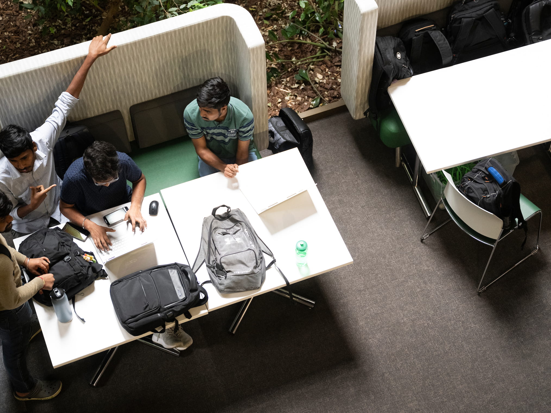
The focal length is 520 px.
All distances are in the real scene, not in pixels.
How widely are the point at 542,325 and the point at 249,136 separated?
2271 millimetres

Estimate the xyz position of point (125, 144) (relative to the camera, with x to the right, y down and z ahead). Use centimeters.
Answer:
(-103, -43, 358)

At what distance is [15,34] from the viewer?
4.61 m

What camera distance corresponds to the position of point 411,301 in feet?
11.8

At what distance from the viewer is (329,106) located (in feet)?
14.4

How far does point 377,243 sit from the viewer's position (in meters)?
3.80

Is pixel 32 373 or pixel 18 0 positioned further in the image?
pixel 18 0

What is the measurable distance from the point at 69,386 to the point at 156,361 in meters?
0.56

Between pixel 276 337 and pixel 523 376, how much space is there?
1556mm

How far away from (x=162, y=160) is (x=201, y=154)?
0.44 m

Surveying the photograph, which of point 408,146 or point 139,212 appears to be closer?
point 139,212

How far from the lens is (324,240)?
9.79 feet

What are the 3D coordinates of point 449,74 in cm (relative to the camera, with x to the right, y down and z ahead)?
(119, -90, 364)

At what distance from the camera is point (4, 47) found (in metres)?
4.56

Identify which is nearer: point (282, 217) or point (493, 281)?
point (282, 217)

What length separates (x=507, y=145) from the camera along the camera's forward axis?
329cm

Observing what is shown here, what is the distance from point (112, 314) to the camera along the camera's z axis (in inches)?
108

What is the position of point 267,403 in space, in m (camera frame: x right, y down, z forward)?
(-0.05, 1.23, 3.27)

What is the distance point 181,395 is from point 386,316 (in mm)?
1430

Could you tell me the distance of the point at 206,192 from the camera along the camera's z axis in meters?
3.18

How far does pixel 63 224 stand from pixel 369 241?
208 cm
